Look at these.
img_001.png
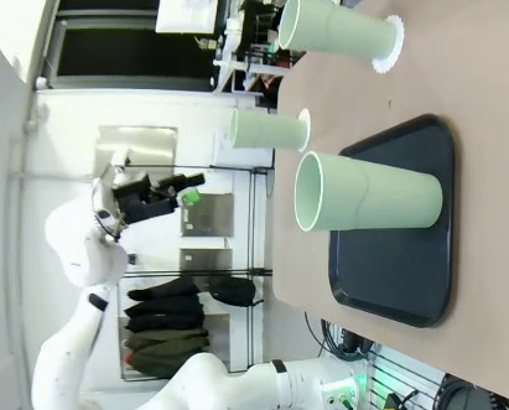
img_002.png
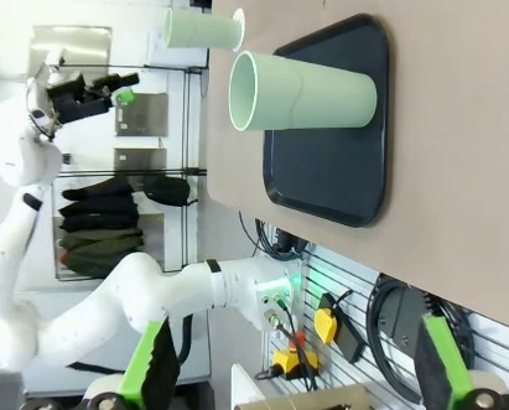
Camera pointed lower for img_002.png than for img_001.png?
yes
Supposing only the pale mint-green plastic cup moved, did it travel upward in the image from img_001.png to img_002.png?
yes
